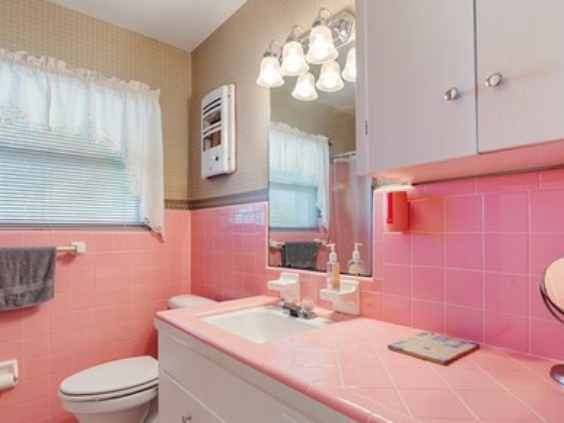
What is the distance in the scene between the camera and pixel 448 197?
1.06m

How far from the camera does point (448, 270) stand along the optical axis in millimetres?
1034

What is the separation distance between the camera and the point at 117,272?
2.04 m

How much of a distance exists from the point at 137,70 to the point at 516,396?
242 centimetres

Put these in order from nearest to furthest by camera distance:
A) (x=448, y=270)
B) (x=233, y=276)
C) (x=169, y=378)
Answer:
(x=448, y=270)
(x=169, y=378)
(x=233, y=276)

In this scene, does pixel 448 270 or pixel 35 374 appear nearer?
pixel 448 270

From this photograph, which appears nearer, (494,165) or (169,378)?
(494,165)

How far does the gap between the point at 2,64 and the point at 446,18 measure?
2026 millimetres

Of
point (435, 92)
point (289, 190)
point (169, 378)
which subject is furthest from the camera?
point (289, 190)

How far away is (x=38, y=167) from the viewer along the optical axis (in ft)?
6.14

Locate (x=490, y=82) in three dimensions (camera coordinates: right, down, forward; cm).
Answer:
(42, -25, 71)

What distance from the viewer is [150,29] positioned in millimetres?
2214

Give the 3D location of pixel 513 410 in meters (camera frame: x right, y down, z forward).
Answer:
(0.42, 0.36, 0.58)

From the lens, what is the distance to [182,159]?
2.40m

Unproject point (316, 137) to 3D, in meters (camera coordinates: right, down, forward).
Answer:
(0.16, -0.31, 1.53)

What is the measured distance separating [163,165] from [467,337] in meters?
1.97

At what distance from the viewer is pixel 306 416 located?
2.28ft

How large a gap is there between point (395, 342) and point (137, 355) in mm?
1741

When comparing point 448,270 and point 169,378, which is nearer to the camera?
point 448,270

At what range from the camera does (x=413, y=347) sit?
35.0 inches

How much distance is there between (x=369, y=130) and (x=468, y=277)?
1.70 ft

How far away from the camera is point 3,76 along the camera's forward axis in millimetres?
1782

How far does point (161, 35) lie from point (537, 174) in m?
2.23
